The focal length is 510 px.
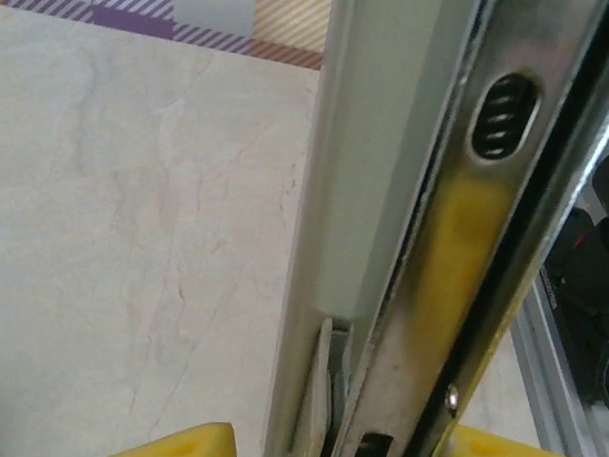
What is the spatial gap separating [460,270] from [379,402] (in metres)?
0.023

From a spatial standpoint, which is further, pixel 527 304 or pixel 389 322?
pixel 527 304

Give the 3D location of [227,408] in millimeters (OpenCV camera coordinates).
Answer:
(-46, 107, 295)

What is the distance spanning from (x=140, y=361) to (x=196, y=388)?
0.123 feet

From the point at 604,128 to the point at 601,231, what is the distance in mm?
371

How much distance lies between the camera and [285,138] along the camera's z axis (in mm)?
471

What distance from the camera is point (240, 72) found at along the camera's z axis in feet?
1.721

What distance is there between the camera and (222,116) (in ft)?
1.554

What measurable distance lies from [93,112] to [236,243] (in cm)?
18.0

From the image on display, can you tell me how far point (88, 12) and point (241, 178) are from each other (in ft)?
1.047

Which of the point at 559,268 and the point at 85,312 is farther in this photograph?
the point at 559,268

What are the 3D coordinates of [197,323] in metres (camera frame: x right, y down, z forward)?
(-0.069, 0.062, 0.329)

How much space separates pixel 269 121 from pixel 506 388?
1.009ft

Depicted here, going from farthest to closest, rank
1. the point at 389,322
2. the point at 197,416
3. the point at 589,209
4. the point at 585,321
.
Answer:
the point at 589,209, the point at 585,321, the point at 197,416, the point at 389,322

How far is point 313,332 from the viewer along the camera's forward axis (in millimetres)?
72

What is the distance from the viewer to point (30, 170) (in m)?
0.386

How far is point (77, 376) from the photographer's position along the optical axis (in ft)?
0.955

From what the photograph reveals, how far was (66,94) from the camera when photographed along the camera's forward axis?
0.449 m

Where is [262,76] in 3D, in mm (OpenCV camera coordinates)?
(-43, -155, 530)

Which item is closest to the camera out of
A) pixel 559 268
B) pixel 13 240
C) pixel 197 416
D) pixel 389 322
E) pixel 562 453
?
pixel 389 322

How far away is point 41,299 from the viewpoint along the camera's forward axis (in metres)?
0.319

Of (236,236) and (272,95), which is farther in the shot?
(272,95)

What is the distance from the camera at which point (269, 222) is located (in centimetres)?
40.0
